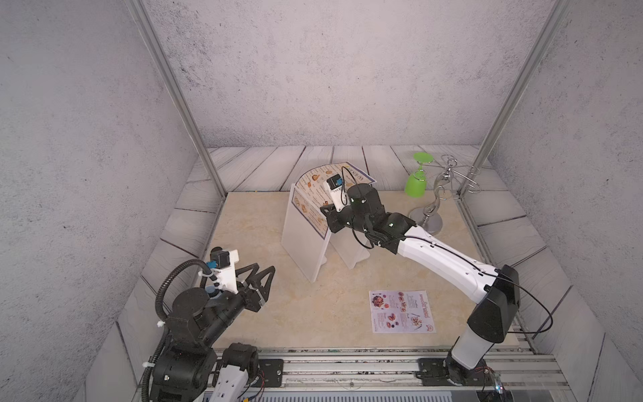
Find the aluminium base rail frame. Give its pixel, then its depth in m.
(379, 369), 0.758 m
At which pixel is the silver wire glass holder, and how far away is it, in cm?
(456, 179), 91.0 cm
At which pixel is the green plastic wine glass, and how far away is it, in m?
(415, 182), 1.024 m
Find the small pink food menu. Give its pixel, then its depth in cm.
(403, 311), 87.0 cm
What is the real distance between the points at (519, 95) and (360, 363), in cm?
104.8
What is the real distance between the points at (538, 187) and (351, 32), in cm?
77.4
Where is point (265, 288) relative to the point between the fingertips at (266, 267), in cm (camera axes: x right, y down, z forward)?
0.9, 3.8, -4.7
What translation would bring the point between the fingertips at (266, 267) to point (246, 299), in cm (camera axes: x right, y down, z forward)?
-1.7, 4.8, -9.2
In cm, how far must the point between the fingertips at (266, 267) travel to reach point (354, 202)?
26.8
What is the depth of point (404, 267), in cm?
98.2
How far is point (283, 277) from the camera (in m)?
0.95
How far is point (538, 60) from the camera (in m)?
0.80
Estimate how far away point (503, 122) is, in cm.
95.9
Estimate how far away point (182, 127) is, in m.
0.95
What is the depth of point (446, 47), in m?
0.80
